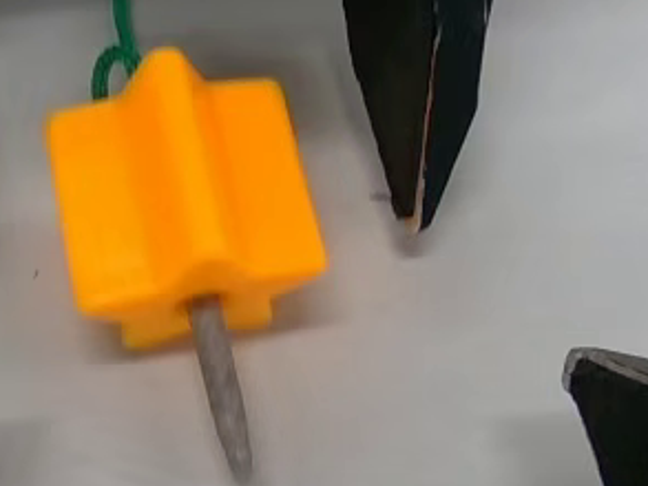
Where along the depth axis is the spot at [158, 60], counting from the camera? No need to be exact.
Roughly 0.11 m.

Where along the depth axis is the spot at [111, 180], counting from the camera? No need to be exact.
Roughly 0.11 m.

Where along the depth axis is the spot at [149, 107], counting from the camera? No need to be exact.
Roughly 0.11 m.

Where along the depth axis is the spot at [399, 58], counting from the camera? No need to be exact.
Roughly 0.12 m.

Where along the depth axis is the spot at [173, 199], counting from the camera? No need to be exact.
Roughly 0.11 m.

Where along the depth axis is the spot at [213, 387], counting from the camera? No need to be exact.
Roughly 0.11 m.

